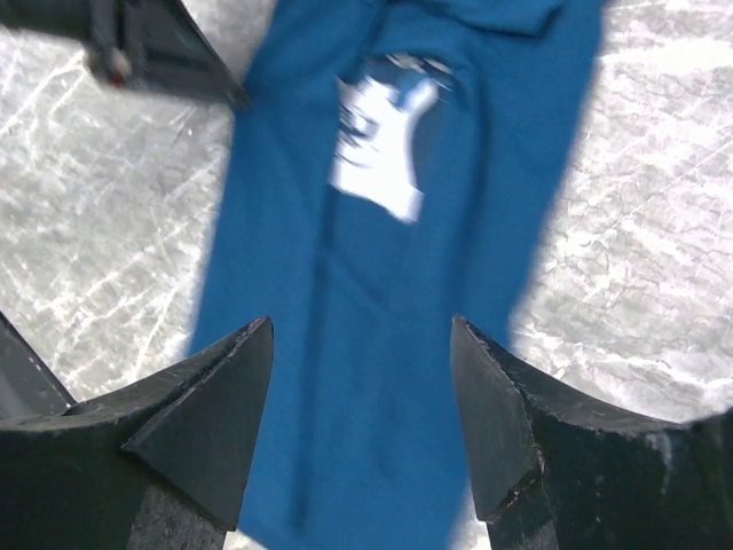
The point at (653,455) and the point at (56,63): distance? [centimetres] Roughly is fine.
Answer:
Looks like 54 cm.
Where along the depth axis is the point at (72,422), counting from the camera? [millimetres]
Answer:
Its depth is about 64 mm.
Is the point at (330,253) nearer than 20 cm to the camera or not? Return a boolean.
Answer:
false
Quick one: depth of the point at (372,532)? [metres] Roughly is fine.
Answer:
It's about 0.31 m away.
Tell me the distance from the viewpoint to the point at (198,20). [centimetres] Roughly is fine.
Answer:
Roughly 37 cm.
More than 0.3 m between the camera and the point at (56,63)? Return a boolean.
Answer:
true
